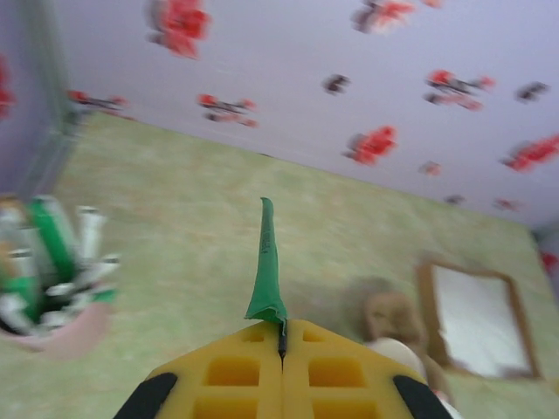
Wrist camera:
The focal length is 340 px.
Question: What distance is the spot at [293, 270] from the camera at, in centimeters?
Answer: It's about 63.6 cm away.

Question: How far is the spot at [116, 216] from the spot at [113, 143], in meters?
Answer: Best guess: 0.156 m.

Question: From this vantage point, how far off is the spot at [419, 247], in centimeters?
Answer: The depth is 76.4 cm.

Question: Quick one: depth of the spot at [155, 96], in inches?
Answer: It's about 25.0 in away.

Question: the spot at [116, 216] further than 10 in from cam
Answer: Yes.

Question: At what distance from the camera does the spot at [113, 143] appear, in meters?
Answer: Close to 0.645 m.

